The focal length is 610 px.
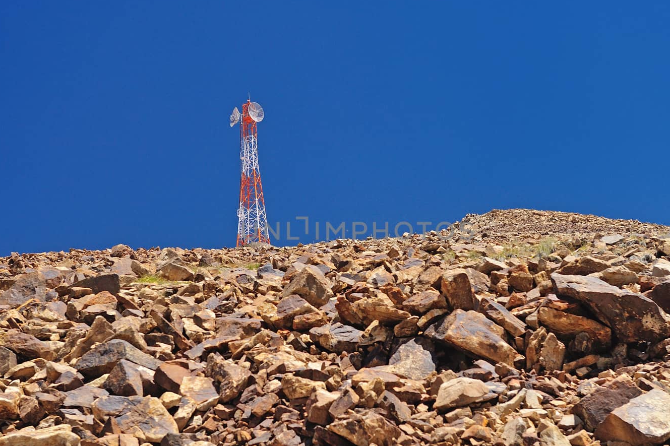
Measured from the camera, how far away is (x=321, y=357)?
713 cm

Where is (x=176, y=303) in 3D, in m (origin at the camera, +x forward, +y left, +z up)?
(8.82, 2.25, -1.15)

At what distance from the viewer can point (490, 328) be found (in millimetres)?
6824

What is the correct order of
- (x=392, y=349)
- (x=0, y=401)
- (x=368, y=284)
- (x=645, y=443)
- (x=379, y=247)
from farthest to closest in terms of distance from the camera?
(x=379, y=247), (x=368, y=284), (x=392, y=349), (x=0, y=401), (x=645, y=443)

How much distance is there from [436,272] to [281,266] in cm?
375

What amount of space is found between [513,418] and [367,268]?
17.7 feet

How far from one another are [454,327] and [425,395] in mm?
992

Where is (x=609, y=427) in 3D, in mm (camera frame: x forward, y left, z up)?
(5156, -2347, -1753)

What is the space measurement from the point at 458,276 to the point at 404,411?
213 cm

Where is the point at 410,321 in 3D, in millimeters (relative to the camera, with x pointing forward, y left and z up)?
(7030, -866, -1140)

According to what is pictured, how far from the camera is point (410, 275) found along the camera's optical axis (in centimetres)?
918

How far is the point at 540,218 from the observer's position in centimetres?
2994

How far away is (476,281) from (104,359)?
4811mm

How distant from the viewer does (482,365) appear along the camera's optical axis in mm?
6417

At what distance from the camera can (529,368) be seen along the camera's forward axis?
6577mm

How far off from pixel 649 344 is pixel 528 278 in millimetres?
1906

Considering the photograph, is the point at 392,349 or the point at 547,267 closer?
the point at 392,349

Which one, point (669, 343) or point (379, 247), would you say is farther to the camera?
point (379, 247)

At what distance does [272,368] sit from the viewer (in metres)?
6.33

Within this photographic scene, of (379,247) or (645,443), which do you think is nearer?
(645,443)

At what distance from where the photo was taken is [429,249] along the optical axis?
496 inches

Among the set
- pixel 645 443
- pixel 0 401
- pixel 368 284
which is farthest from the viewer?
pixel 368 284

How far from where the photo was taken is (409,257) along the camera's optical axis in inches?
455
